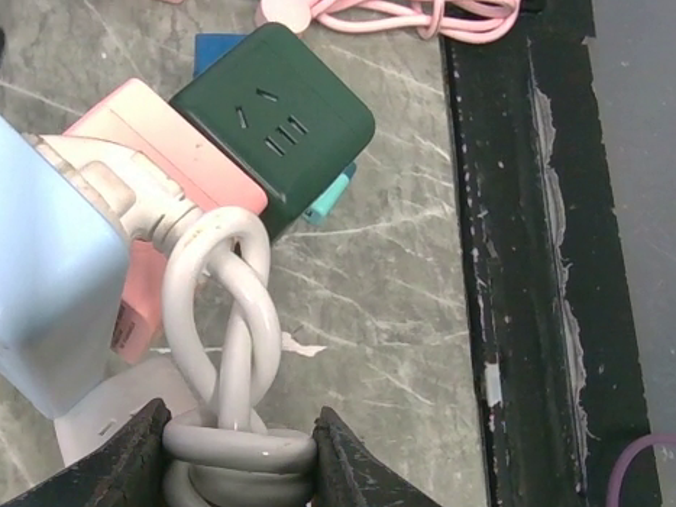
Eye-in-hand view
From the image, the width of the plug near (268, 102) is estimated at 5.4 centimeters.
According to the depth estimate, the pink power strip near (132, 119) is 18.2 centimeters from the camera.
